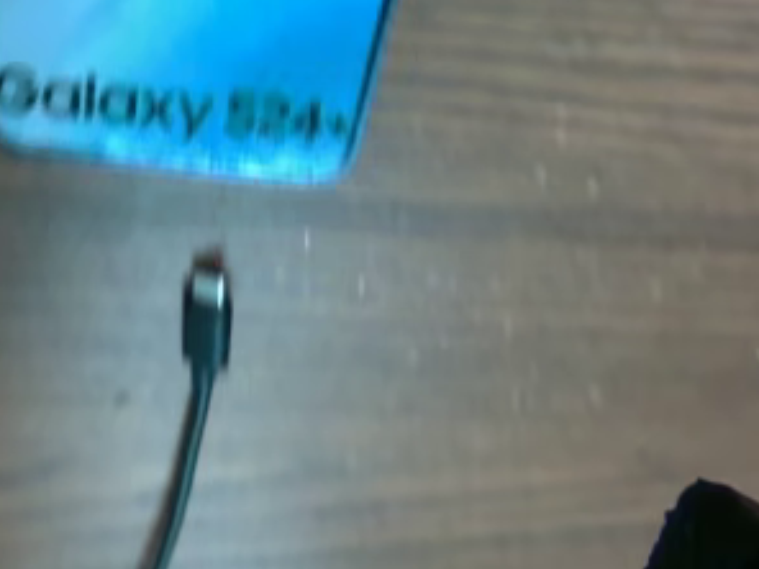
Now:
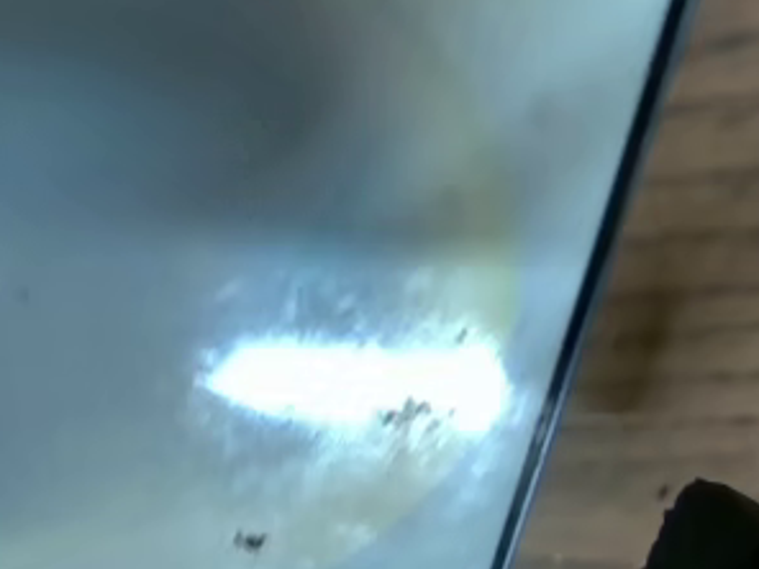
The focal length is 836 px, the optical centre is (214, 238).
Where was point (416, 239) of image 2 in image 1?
out of view
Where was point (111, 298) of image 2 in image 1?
out of view
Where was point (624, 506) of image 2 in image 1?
out of view
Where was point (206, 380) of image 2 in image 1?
out of view
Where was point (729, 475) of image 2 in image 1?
out of view
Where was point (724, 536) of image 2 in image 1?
on the gripper
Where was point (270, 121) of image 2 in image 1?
out of view
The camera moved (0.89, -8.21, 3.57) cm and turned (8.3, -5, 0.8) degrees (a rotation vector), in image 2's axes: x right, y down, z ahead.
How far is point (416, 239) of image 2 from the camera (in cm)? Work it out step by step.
Same point in image 1: out of view, so can't triangulate
Depth by eye ≈ 9.1 cm
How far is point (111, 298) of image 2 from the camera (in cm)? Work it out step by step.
Same point in image 1: out of view, so can't triangulate
Depth by eye ≈ 9.7 cm
